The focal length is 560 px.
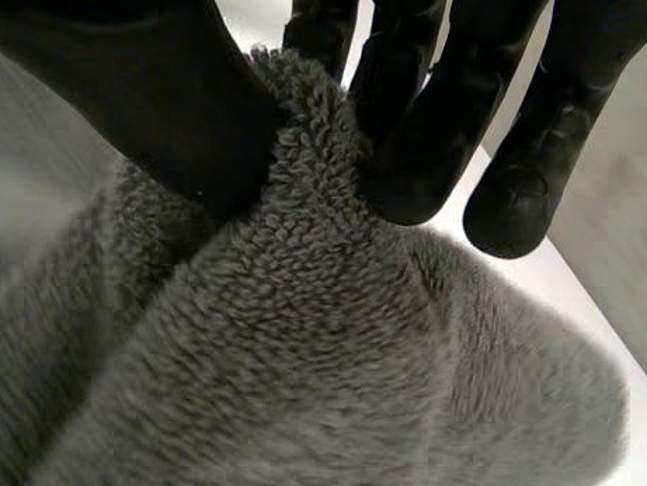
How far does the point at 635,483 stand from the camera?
418mm

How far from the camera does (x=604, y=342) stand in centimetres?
57.6

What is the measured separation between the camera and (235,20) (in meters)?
0.47

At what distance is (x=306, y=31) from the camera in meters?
0.14

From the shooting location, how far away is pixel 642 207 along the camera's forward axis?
605 millimetres

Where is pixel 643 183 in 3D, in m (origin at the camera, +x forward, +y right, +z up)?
(0.604, 0.354, 0.066)

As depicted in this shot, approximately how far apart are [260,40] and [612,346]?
47.4cm

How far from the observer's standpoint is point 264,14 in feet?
1.69

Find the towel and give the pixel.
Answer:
(298,349)

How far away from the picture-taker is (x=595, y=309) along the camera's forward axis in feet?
2.04

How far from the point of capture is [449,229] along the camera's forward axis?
49.7cm

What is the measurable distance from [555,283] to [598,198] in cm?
12.8

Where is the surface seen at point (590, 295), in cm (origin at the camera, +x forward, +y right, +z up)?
(63.8, 31.2, -6.2)
